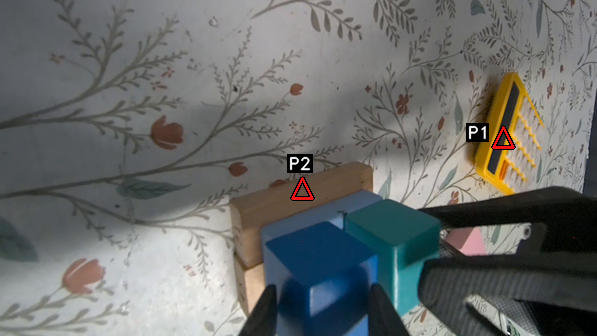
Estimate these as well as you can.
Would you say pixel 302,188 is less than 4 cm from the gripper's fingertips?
no
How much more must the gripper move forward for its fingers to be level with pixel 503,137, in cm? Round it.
15 cm
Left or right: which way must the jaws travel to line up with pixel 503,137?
right
